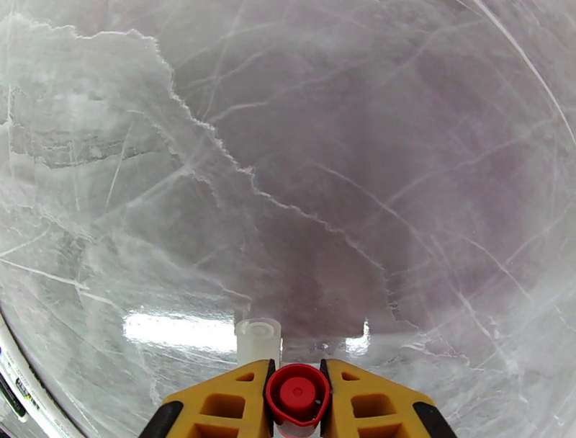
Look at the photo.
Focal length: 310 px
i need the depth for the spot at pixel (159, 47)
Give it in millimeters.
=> 85
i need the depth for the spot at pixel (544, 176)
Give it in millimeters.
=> 91
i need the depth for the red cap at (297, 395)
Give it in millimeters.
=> 67
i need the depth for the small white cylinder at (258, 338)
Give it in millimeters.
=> 102
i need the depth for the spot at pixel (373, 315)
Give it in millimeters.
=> 104
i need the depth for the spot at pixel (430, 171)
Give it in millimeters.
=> 93
